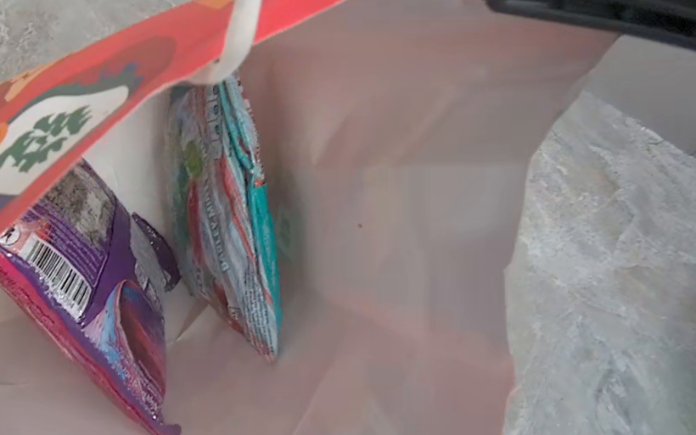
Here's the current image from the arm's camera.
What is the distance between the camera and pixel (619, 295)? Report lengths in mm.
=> Approx. 502 millimetres.
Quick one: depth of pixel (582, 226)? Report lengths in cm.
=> Approx. 53.2 centimetres.
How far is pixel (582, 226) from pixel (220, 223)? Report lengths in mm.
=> Approx. 351 millimetres.
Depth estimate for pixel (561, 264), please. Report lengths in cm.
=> Approx. 49.9 centimetres.
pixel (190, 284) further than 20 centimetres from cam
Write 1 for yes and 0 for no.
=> 1
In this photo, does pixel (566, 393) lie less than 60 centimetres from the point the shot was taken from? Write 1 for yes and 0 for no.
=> 1
